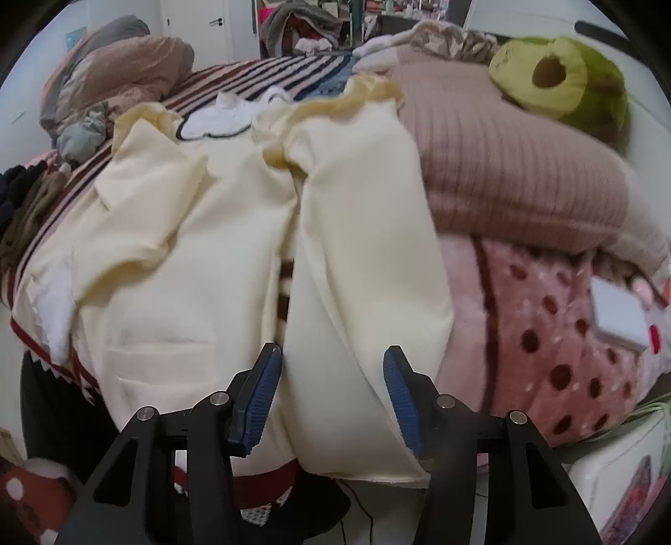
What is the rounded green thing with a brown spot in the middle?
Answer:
An avocado-shaped plush or cushion
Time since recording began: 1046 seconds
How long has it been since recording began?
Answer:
It has been 1046 seconds since recording began.
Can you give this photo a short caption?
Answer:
Robot gripper facing a cluttered bed
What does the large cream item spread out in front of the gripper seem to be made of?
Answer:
It seems to be made of soft fabric.
What's the distance from my viewpoint to the pink pillow near <503, 167>? Roughly is fine. Spell it out.
Answer:
fifteen centimetres
